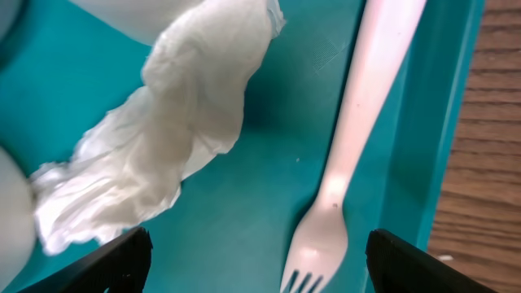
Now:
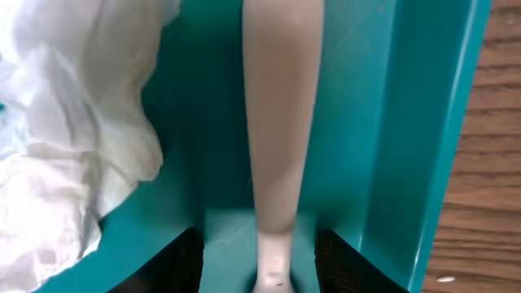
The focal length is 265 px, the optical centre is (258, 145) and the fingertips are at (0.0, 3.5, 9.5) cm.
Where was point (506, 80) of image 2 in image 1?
[491, 99]
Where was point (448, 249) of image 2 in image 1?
[448, 231]
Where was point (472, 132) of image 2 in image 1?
[466, 136]
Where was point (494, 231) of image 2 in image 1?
[484, 218]
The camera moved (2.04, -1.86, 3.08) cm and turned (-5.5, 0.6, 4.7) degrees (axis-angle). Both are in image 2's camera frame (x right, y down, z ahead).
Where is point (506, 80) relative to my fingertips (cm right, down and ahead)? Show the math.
Same point in image 1: (491, 99)
Lens distortion: small
Corrected for the turn = (491, 99) rotated by (5.5, -0.6, -4.7) degrees = (486, 54)
Shift in y = 54 - 80 = -26 px
Pixels from centre = 54 - 145 = -91 px
Depth = (focal length * move down - pixels from centre * move ahead) / shift = (265 * (-1.86) - (-91) * 3.08) / (-26) = (-492.9 - (-280.28)) / (-26) = -212.62 / (-26) = 8.2 cm
Right of the camera = (x - centre x) * depth / focal length = (506 - 258) * 8.2 / 265 = 7.7 cm
Down from the camera = (y - centre y) * depth / focal length = (80 - 145) * 8.2 / 265 = -2.0 cm
Offset = (right, down, depth) - fingertips = (7.7, -2.0, 8.2) - (0.0, 3.5, 9.5) = (7.7, -5.5, -1.3) cm
Would the fingertips close on that exact spot? no
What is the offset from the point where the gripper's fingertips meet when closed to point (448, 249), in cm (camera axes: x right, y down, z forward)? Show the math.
Same point in image 1: (448, 231)
Lens distortion: small
Corrected for the turn = (448, 231) rotated by (5.5, -0.6, -4.7) degrees = (445, 188)
Shift in y = 188 - 249 = -61 px
Pixels from centre = 188 - 145 = 43 px
Depth = (focal length * move down - pixels from centre * move ahead) / shift = (265 * (-1.86) - 43 * 3.08) / (-61) = (-492.9 - 132.44) / (-61) = -625.34 / (-61) = 10.3 cm
Right of the camera = (x - centre x) * depth / focal length = (448 - 258) * 10.3 / 265 = 7.4 cm
Down from the camera = (y - centre y) * depth / focal length = (249 - 145) * 10.3 / 265 = 4.0 cm
Offset = (right, down, depth) - fingertips = (7.4, 4.0, 10.3) - (0.0, 3.5, 9.5) = (7.4, 0.5, 0.8) cm
Would the fingertips close on that exact spot? no
